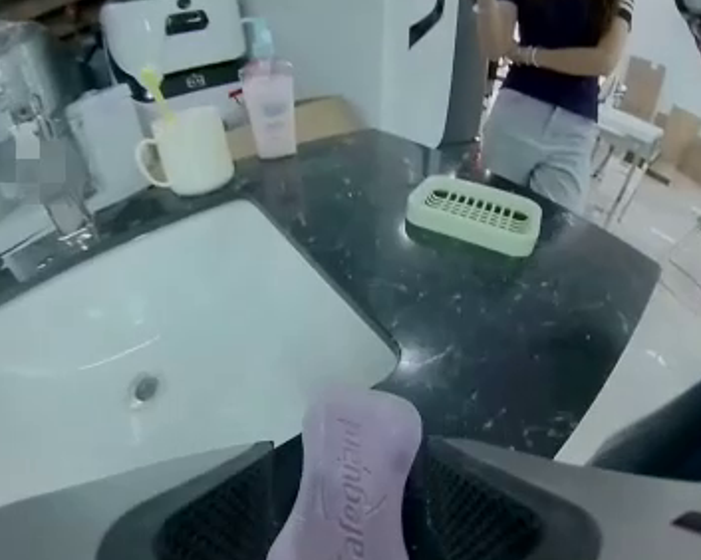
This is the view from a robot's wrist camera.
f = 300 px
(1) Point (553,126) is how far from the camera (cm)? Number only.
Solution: 67.7
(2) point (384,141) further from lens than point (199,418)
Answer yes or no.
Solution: yes
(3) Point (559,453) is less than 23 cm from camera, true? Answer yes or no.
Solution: yes
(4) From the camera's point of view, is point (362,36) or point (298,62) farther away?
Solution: point (298,62)
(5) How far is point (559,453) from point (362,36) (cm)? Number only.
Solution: 96.2
